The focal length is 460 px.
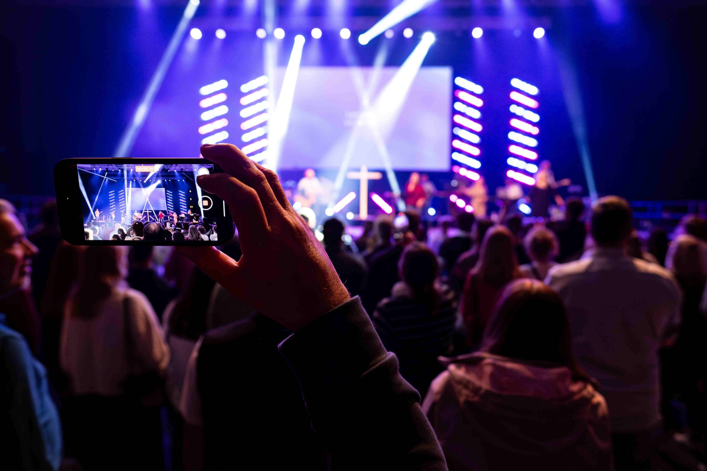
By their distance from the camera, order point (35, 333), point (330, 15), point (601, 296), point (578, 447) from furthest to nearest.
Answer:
point (330, 15) → point (35, 333) → point (601, 296) → point (578, 447)

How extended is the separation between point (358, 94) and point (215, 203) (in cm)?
1061

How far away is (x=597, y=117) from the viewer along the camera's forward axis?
1105 cm

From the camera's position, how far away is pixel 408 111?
35.5 feet

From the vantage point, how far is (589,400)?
122cm

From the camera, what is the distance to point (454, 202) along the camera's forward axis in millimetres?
9906

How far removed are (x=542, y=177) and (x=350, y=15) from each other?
5.65 metres

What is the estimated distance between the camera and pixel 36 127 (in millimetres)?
10789

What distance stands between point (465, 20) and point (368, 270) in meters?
9.40

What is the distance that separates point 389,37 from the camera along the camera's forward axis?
1095 centimetres

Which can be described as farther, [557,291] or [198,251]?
[557,291]

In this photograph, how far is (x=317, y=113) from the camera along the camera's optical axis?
1086 cm

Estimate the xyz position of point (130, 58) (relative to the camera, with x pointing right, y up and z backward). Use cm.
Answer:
(-520, 412, -1064)

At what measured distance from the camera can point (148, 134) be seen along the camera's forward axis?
36.1ft

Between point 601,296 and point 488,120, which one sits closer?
point 601,296

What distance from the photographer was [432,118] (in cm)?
1085

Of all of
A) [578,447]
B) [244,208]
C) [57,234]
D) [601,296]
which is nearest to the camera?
[244,208]

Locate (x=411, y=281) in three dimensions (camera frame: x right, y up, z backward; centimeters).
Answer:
(25, -20, -198)

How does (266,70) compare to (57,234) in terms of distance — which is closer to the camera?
(57,234)

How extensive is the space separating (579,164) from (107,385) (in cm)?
1150

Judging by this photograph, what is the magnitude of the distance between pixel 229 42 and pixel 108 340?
1041 cm

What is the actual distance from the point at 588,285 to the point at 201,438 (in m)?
1.64

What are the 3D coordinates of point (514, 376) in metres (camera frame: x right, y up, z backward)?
(0.43, -0.37, -1.22)
